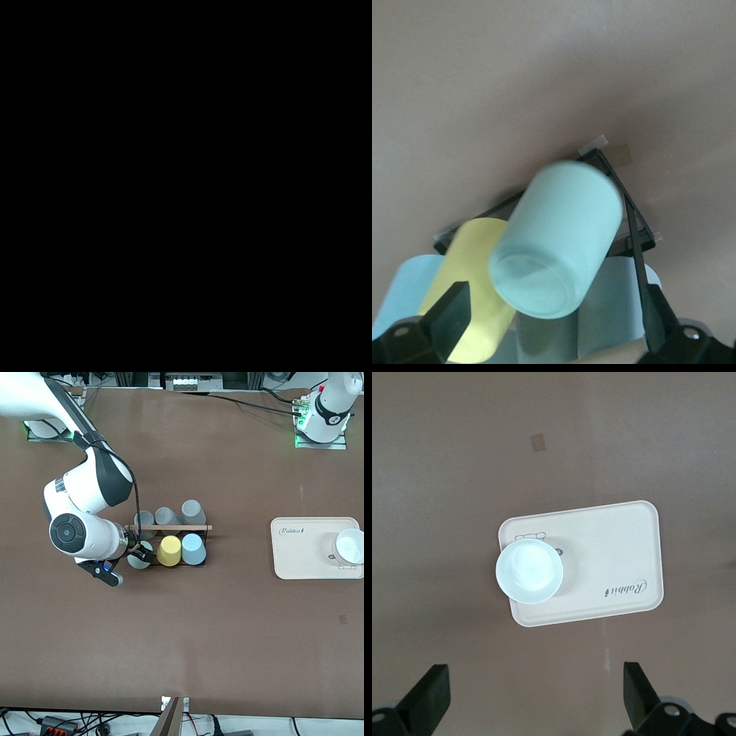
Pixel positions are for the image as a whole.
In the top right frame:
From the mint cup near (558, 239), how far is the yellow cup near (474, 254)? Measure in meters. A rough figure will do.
I'd say 0.08 m.
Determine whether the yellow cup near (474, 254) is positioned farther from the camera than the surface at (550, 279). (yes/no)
Yes.
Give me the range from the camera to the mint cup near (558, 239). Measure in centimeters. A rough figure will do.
Approximately 17 cm.
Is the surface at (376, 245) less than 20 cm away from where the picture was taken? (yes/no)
No.
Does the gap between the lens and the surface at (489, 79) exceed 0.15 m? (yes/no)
Yes.
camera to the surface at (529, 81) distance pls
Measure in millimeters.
Close to 269 mm.
